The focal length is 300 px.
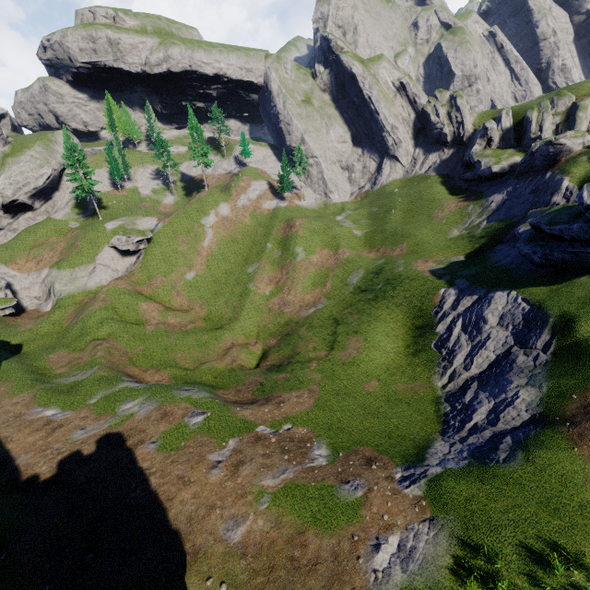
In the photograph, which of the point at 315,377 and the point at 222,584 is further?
the point at 315,377

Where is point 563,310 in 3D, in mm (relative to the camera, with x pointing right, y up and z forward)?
(22218, -1258, 24391)

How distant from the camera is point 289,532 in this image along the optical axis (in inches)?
623

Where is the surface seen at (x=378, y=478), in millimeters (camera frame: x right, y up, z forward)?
(5263, -11602, 18609)

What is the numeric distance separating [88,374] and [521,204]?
59.8 meters

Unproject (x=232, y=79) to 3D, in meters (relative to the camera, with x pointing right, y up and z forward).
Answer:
(-15.74, 54.45, 74.62)

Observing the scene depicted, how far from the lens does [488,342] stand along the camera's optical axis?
2794 centimetres

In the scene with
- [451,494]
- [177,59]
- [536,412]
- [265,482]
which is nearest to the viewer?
[451,494]

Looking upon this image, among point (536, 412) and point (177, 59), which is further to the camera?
point (177, 59)

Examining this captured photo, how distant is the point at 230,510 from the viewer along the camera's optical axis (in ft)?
56.3

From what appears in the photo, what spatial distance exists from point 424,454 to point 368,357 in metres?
13.3

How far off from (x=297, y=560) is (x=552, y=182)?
49.6m

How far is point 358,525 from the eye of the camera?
51.2 ft

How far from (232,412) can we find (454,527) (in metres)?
17.5

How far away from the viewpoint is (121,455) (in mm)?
21406

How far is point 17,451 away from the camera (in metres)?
22.7

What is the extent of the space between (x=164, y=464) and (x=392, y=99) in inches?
3180

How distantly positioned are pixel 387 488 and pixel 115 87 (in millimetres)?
98425

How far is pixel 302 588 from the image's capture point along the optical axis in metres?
13.5

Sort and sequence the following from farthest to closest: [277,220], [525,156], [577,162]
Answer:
[277,220], [525,156], [577,162]

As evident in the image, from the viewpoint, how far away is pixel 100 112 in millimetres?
76812

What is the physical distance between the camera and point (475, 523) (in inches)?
585

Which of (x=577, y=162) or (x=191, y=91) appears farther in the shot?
(x=191, y=91)
